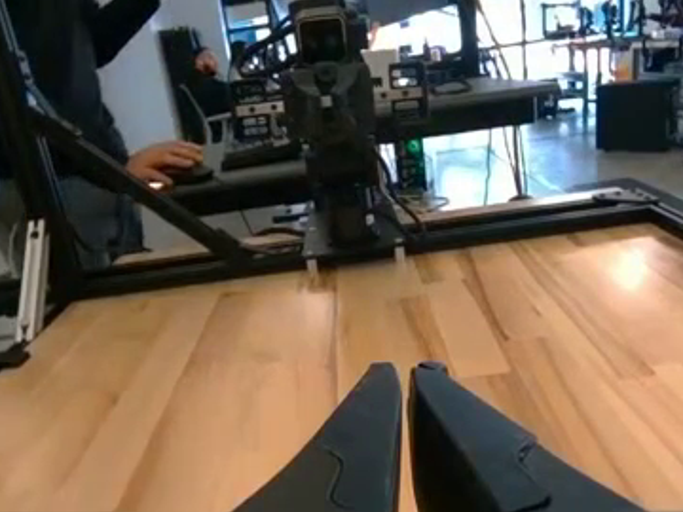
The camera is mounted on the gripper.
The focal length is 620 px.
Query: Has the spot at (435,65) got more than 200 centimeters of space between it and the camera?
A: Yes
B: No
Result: B
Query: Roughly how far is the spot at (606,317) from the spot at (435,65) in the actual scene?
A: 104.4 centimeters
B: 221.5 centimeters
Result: A
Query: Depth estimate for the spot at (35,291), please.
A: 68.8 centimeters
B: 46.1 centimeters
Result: A
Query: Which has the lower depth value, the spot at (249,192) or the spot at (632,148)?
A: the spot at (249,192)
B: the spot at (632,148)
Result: A
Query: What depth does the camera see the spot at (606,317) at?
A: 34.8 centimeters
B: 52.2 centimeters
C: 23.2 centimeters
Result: B
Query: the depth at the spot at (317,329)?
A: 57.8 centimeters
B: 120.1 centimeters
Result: A
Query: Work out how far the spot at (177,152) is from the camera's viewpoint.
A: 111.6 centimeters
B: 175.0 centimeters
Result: A
